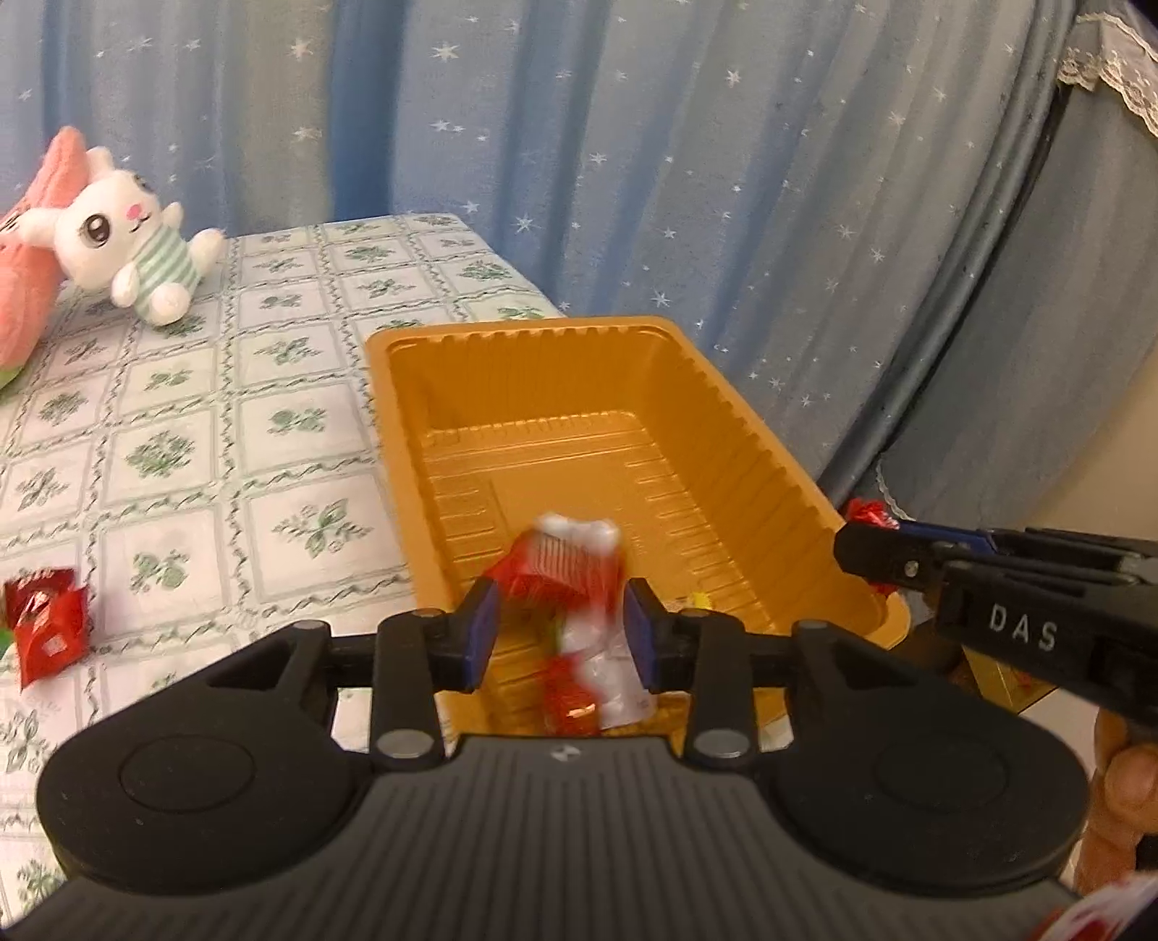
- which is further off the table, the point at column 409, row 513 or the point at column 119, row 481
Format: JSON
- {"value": "point at column 409, row 513"}
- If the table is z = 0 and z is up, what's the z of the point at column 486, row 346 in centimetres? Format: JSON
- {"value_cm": 5.4}
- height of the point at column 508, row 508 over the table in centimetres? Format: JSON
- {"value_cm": 0.0}
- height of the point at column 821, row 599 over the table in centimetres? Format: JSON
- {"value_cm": 3.4}
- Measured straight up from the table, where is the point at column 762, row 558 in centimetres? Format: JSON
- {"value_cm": 1.7}
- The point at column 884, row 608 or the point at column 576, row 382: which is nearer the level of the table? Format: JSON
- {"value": "point at column 576, row 382"}
